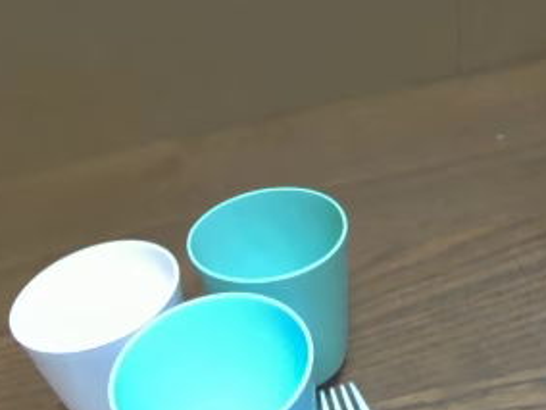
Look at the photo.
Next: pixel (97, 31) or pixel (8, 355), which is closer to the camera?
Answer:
Looks like pixel (8, 355).
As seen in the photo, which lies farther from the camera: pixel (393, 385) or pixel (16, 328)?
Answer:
That would be pixel (393, 385).
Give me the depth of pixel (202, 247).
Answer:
Roughly 30.2 cm from the viewpoint.
